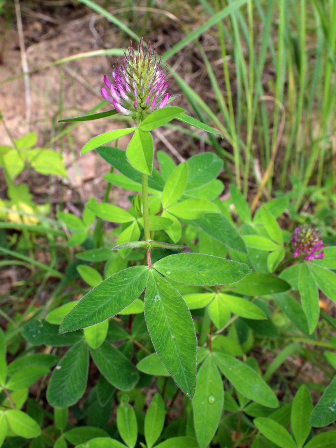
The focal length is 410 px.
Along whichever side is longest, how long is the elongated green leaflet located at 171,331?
1.9 inches
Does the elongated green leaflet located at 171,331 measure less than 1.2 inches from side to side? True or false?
true
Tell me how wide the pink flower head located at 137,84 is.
1.0 inches
